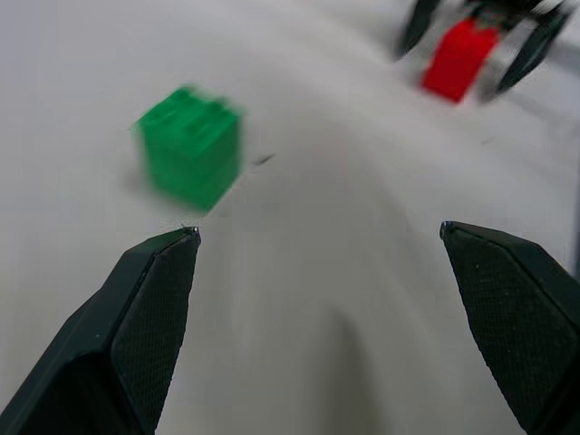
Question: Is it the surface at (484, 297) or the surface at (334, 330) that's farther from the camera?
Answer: the surface at (334, 330)

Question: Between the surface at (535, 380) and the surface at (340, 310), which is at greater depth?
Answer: the surface at (340, 310)

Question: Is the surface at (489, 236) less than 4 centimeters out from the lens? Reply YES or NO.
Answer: NO

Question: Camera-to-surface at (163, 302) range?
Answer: approximately 7.5 centimeters

